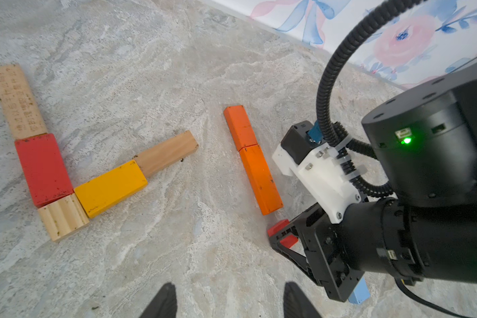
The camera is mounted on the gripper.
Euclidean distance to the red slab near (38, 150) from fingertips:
0.22 meters.
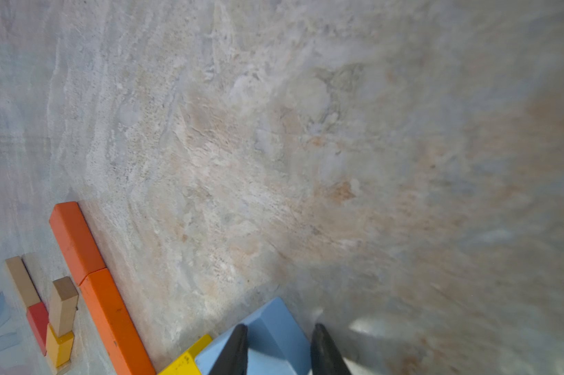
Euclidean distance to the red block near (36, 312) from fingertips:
0.40 meters.
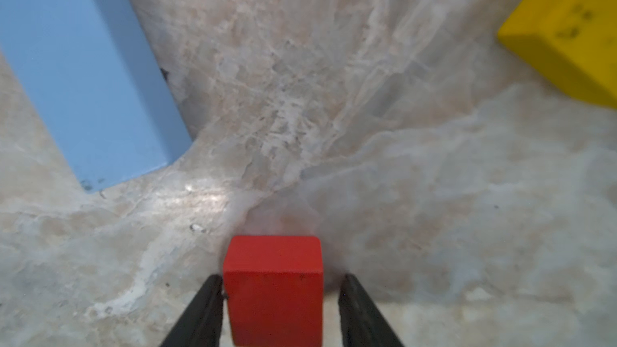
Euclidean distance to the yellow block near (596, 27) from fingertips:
0.10 meters.
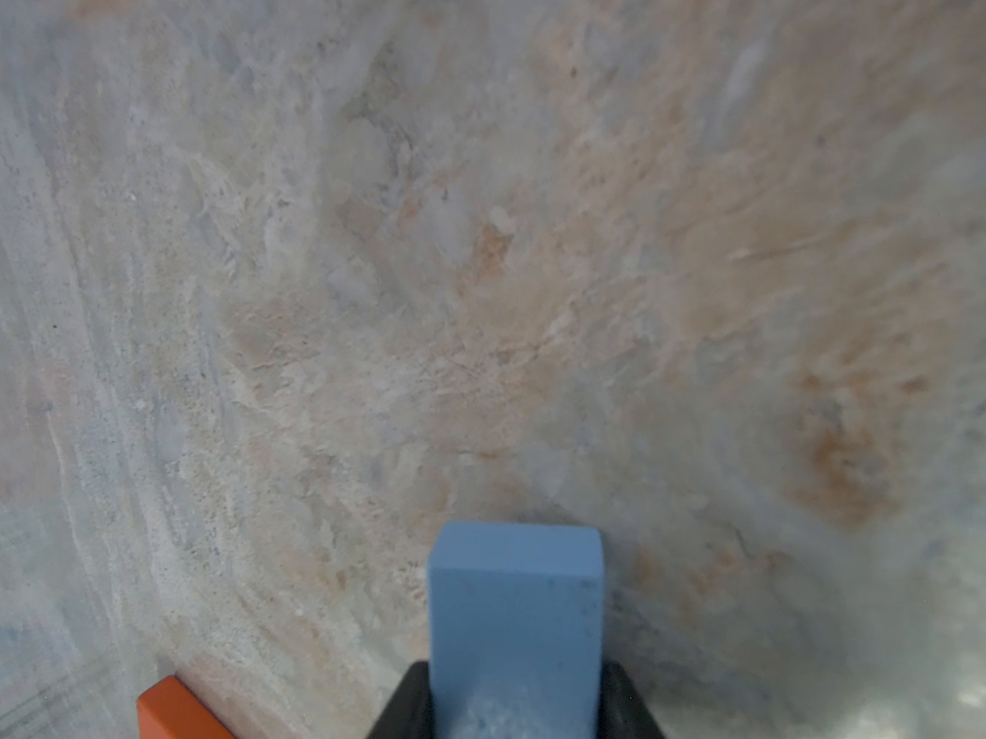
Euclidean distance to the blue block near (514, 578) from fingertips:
0.03 meters.
